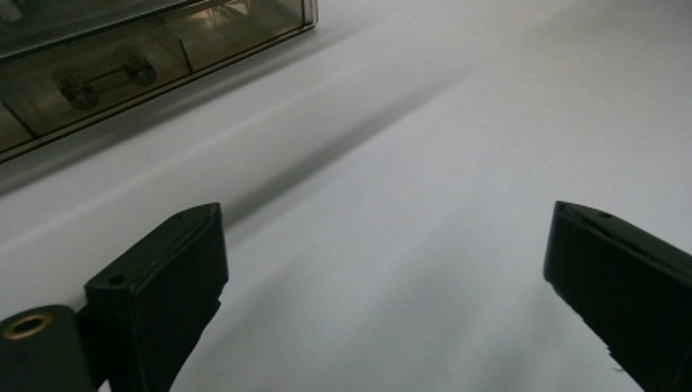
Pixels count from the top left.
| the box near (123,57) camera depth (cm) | 15.1 |
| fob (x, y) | can't see any fob |
